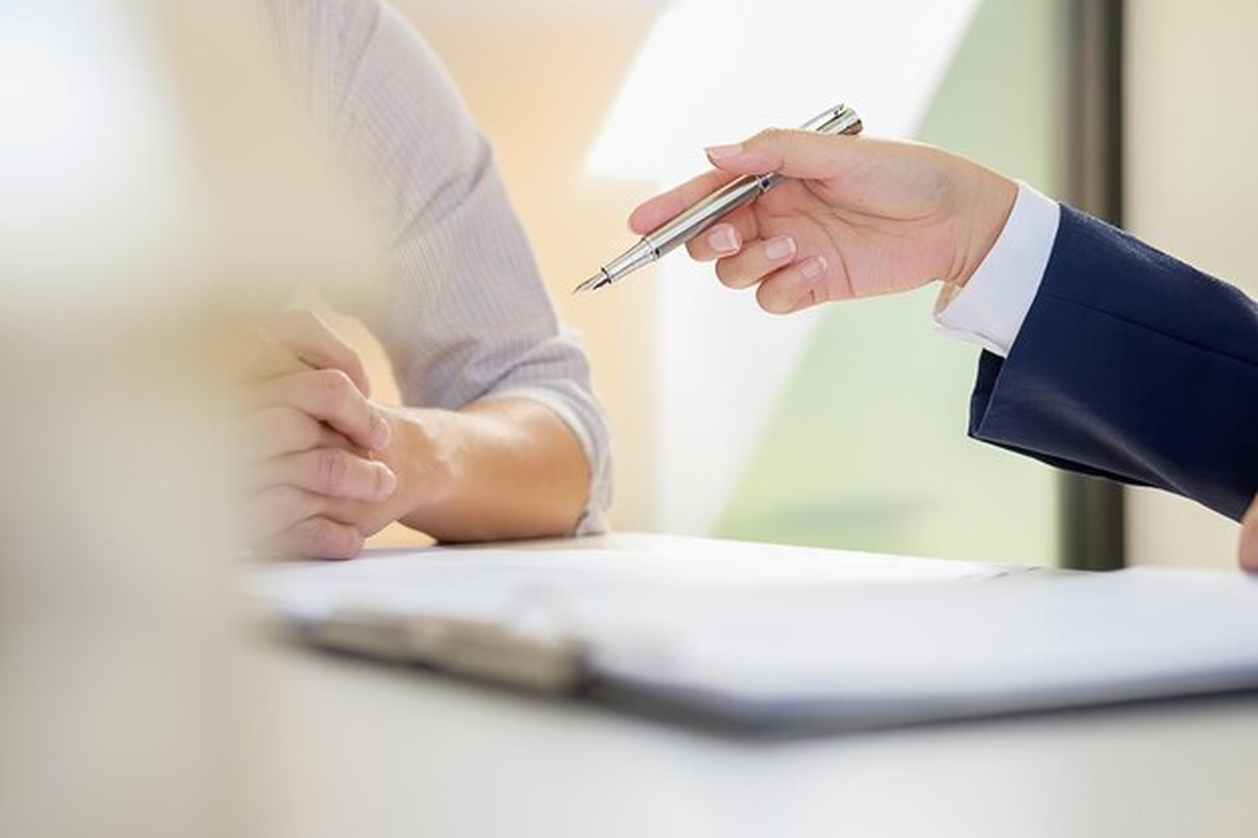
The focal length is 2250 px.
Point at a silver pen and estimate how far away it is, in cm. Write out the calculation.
Location: (712, 207)
Endpoints: (573, 292), (855, 113)
Size in pixels = √((855 - 573)² + (292 - 113)²) = 334 px
Actual size ≈ 13.4 cm
Distance = focal length × actual size / size in pixels = 2250 × 13.4 / 334 = 90.3 cm
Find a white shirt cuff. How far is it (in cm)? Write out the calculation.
Location: (1003, 278)
Endpoints: (967, 338), (1050, 199)
Size in pixels = √((1050 - 967)² + (338 - 199)²) = 162 px
Actual size ≈ 6.3 cm
Distance = focal length × actual size / size in pixels = 2250 × 6.3 / 162 = 87.5 cm
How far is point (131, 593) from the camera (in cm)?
39.4
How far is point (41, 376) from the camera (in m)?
0.39
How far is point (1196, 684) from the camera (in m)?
0.48
